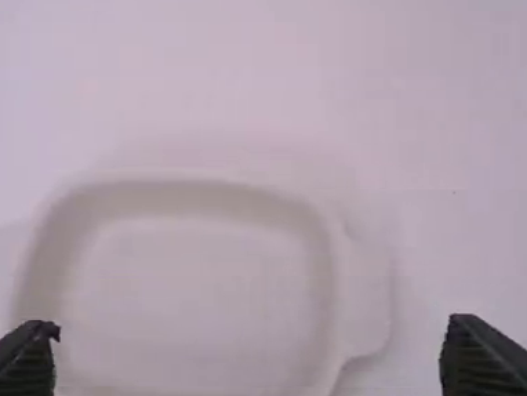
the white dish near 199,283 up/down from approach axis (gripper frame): down 14.9 centimetres
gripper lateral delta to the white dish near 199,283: left 3.2 centimetres
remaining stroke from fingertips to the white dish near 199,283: 19.6 centimetres
